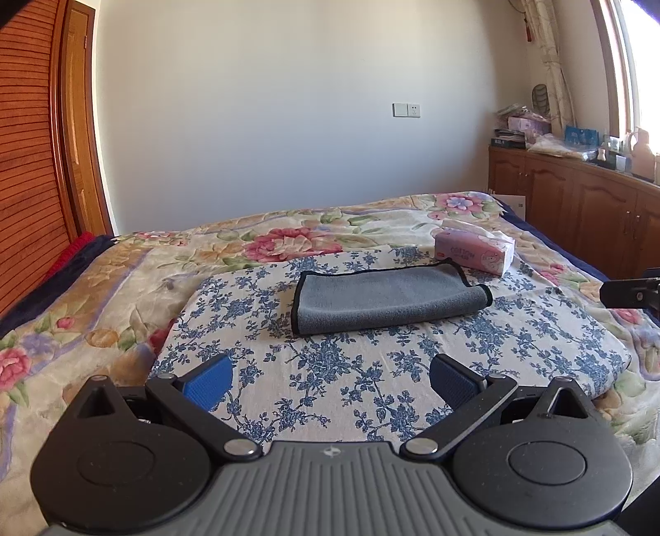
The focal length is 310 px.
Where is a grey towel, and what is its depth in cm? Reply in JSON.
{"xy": [388, 299], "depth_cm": 46.9}
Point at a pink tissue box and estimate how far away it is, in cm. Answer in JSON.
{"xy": [474, 250], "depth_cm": 54.3}
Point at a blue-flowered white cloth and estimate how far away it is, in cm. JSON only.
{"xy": [371, 371], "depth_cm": 33.9}
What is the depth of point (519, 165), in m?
1.42
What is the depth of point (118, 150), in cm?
141.5
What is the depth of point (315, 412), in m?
0.29
